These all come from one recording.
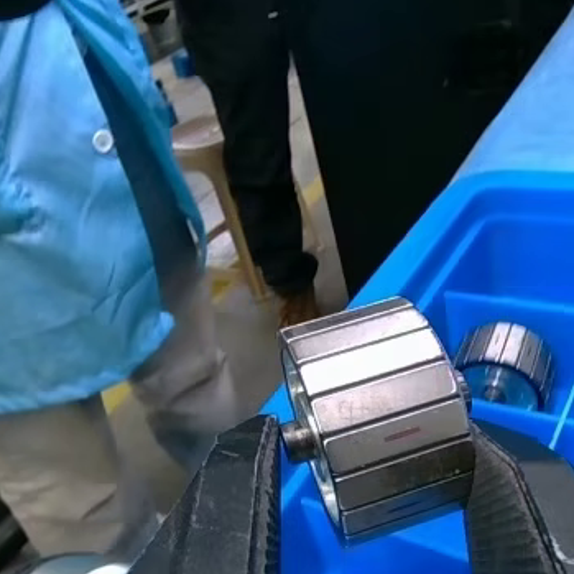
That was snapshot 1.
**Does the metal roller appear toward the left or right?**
right

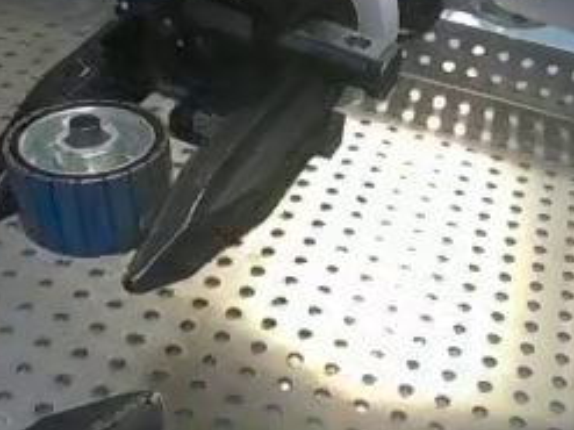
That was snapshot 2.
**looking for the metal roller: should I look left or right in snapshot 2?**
left

